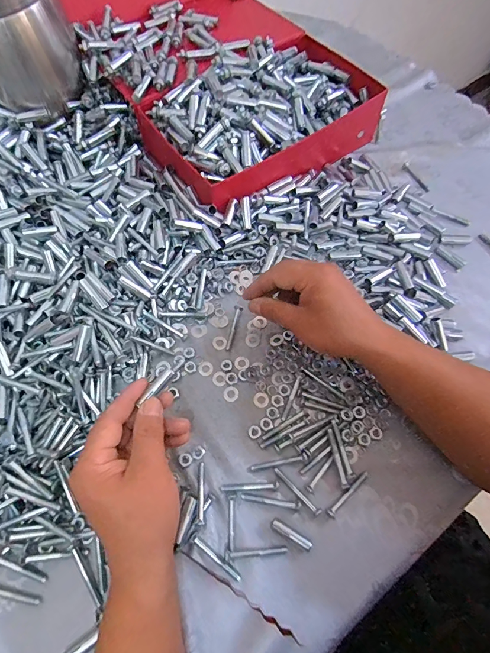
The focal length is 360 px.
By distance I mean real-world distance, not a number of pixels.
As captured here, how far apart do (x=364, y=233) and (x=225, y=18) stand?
0.44 metres

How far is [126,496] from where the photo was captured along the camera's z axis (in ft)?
0.84

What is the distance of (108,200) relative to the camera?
482 mm

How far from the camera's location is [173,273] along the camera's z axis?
422mm

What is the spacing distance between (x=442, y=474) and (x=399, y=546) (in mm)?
83

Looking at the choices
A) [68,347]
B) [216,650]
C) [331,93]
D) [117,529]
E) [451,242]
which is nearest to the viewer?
[117,529]

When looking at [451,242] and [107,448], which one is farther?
[451,242]

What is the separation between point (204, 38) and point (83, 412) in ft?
1.75

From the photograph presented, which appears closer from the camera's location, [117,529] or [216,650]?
[117,529]

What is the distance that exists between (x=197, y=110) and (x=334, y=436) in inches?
16.43

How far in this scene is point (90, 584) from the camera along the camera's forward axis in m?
0.31

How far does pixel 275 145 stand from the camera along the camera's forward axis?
18.43 inches

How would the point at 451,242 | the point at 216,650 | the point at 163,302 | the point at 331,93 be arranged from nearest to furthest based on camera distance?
the point at 216,650 → the point at 163,302 → the point at 451,242 → the point at 331,93

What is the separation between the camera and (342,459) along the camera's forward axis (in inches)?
13.93

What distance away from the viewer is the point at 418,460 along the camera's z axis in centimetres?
36.6

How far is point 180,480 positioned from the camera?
35.1 centimetres

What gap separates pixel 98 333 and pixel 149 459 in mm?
169

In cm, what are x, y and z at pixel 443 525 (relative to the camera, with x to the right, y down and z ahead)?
(18.8, 18.8, 34.1)

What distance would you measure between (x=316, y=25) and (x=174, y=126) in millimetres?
440

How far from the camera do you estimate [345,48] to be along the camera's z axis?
26.45 inches

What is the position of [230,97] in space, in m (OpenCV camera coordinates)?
(-0.018, -0.289, 0.454)

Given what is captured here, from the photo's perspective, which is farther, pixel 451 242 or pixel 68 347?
pixel 451 242

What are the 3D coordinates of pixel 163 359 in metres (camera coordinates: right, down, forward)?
(-0.091, 0.037, 0.406)
